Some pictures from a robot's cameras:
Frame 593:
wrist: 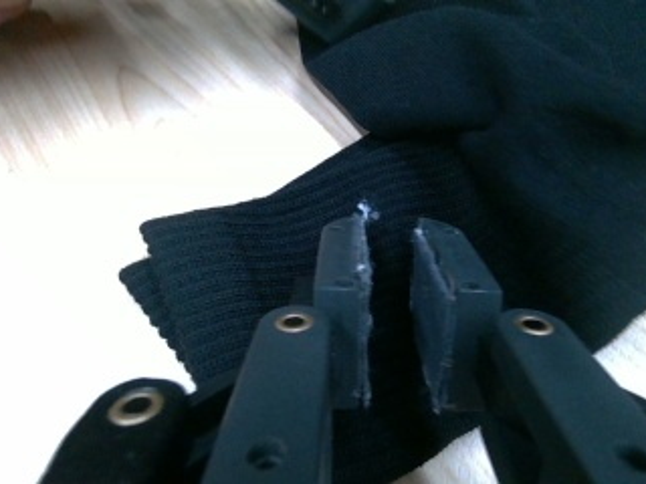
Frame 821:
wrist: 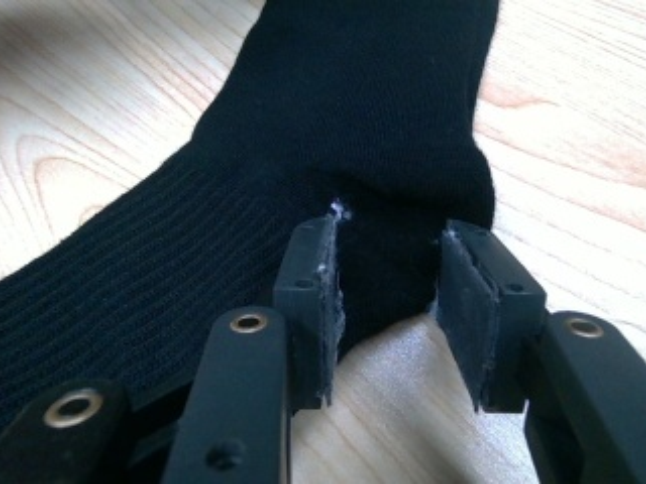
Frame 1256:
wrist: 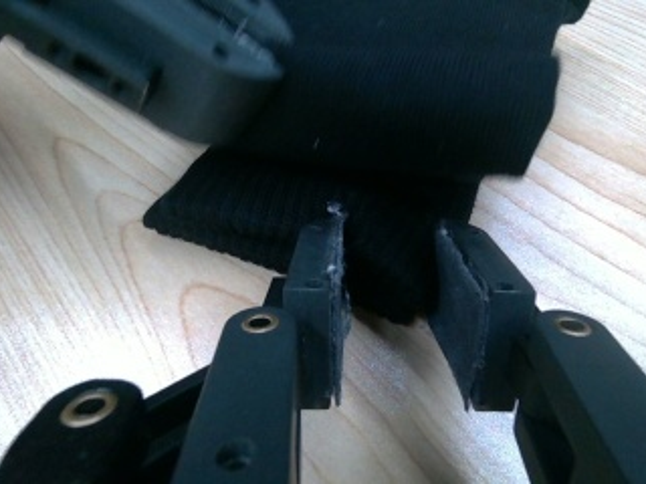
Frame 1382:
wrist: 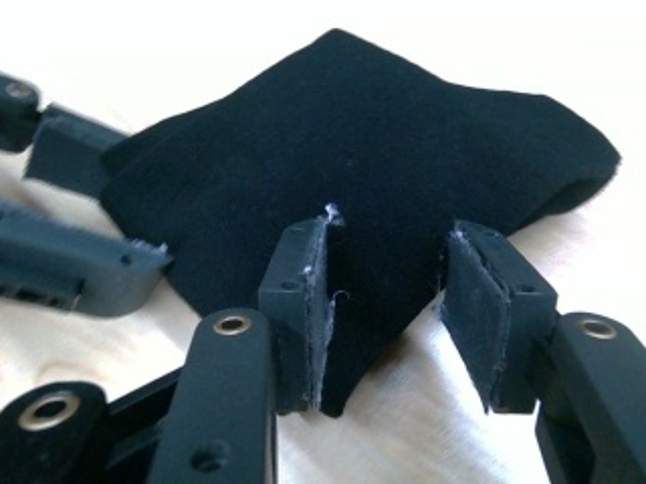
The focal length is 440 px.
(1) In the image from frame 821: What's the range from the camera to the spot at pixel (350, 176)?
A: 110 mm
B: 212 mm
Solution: A
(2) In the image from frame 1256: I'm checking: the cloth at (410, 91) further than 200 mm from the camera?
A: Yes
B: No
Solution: B
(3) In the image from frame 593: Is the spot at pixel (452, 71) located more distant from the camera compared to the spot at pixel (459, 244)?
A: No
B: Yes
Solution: B
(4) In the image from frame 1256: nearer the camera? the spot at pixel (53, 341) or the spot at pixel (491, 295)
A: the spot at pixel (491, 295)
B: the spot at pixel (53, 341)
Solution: A
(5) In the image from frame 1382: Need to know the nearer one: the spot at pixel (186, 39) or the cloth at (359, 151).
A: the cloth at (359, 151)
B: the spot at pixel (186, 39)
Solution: A
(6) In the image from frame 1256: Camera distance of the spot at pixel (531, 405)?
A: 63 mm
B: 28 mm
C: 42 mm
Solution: A
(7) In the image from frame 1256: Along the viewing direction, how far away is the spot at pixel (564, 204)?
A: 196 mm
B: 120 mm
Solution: B
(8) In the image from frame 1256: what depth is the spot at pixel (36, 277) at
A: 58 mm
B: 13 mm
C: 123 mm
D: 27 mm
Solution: C
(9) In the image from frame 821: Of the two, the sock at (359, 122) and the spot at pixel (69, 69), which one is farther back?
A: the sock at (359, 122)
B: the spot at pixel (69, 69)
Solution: B
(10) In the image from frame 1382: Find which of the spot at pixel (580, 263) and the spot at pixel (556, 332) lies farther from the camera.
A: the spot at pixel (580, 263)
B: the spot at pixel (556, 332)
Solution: A
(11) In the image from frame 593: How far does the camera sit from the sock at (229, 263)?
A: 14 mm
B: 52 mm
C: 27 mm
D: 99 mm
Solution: D
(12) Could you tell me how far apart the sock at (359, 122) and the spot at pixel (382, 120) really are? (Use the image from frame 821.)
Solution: 6 mm.
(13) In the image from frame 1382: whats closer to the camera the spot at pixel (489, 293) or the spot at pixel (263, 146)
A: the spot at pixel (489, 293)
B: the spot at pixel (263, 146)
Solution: A
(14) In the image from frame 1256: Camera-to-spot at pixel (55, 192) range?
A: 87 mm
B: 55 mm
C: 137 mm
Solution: C
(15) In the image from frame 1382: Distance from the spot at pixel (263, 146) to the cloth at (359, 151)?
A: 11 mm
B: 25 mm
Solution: B
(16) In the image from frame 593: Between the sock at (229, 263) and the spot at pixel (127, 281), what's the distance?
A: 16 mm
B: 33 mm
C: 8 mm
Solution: B
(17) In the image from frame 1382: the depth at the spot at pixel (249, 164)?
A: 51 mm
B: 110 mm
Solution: B
